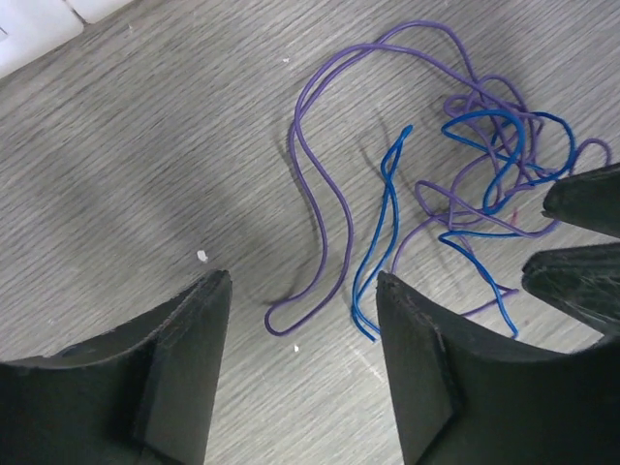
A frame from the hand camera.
i need the depth for pixel (255, 373)
Tell me briefly.
Answer: Roughly 173 millimeters from the viewpoint.
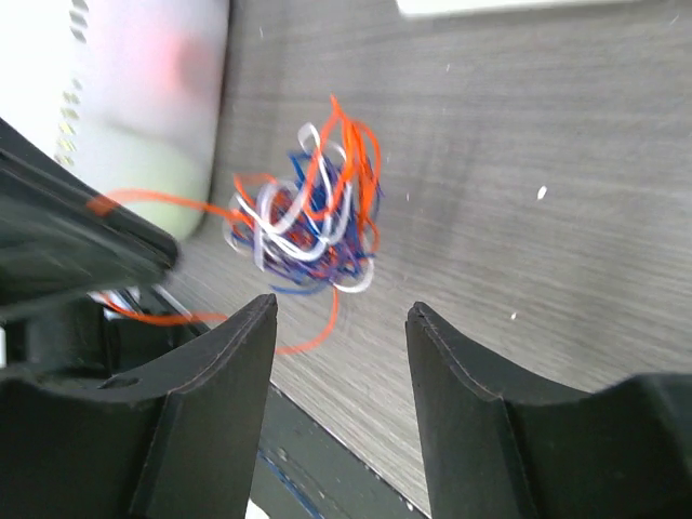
i need the depth for pixel (534, 420)
Tell me briefly.
Answer: Roughly 49 millimeters from the viewpoint.
